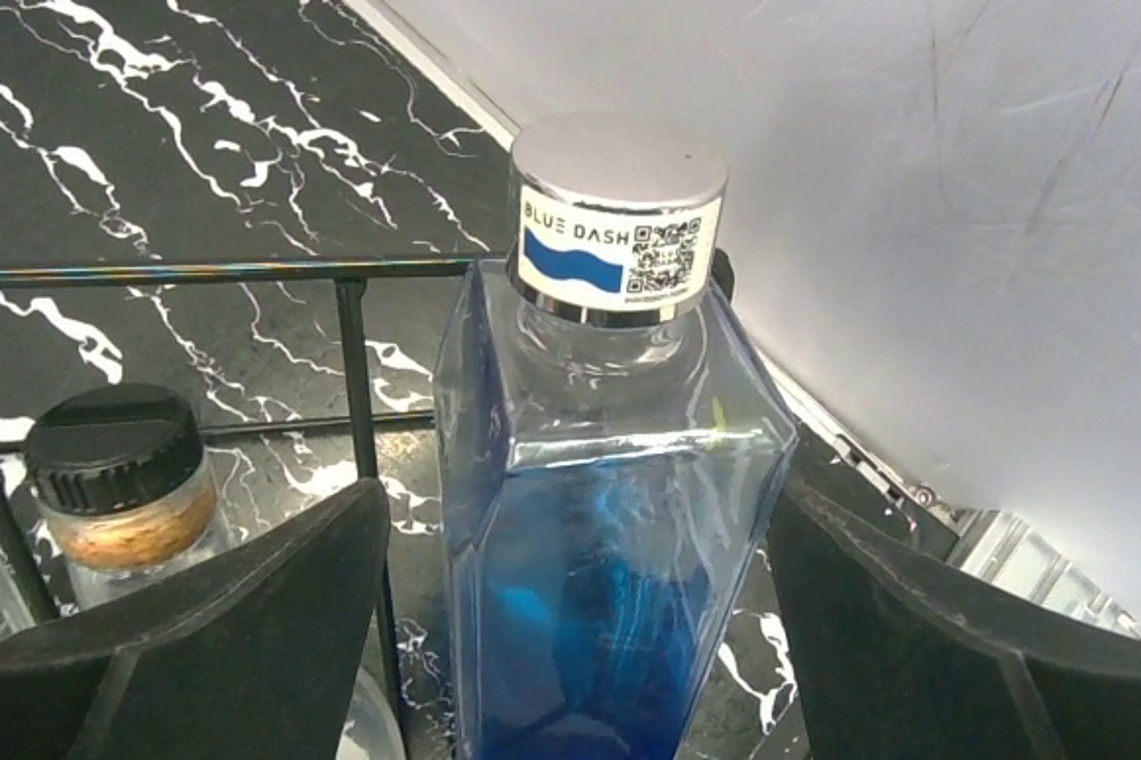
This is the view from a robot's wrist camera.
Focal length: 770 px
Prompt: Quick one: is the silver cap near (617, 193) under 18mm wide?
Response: no

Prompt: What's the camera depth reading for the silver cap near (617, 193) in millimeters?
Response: 106mm

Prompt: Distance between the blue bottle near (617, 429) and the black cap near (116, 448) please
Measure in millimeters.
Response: 89mm

